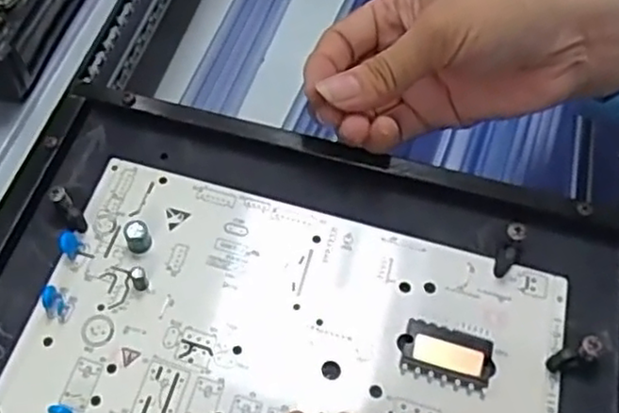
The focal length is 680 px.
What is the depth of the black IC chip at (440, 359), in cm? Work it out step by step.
Edges: (397, 339), (495, 368)
Physical span ≈ 4.0 cm
Span in the image = √((495 - 397)² + (368 - 339)²) = 102 px
Distance from the camera = focal length · physical span / span in the image = 680 · 4.0 / 102 = 26.7 cm
